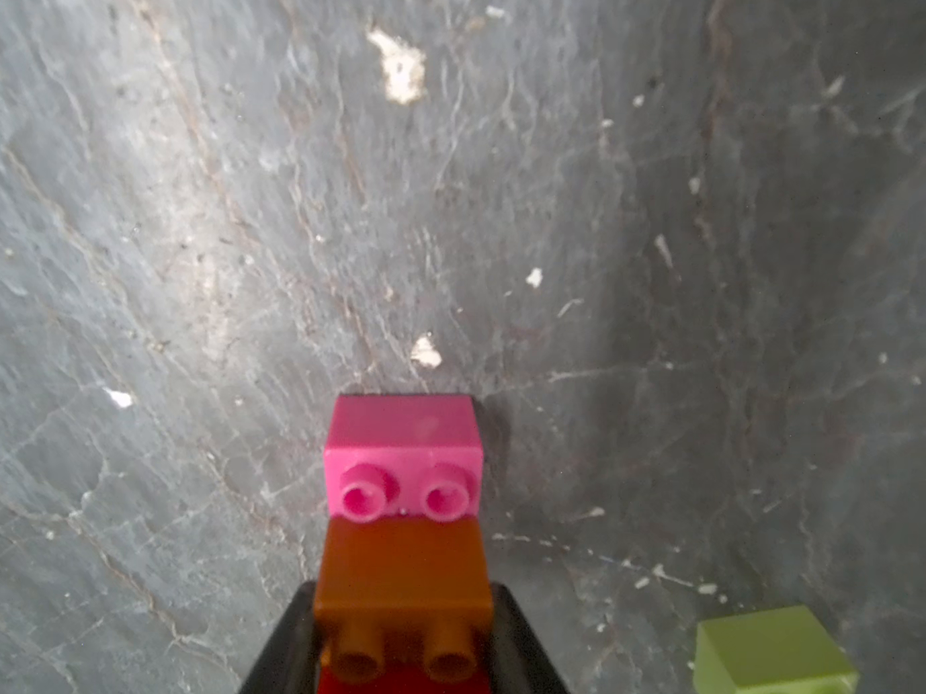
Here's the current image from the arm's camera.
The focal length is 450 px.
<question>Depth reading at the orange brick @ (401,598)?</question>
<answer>around 79 millimeters</answer>
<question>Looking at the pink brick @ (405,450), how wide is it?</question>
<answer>around 31 millimeters</answer>
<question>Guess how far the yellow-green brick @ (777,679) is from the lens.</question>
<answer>around 125 millimeters</answer>
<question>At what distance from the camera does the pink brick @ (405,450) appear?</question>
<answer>around 88 millimeters</answer>
